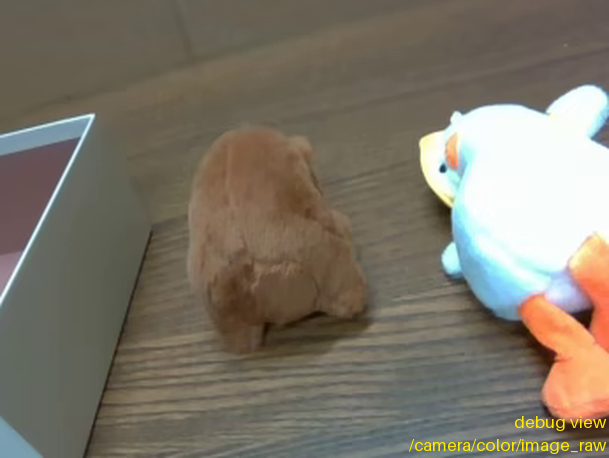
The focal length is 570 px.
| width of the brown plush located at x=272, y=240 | 0.073 meters |
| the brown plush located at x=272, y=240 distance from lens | 0.257 meters |
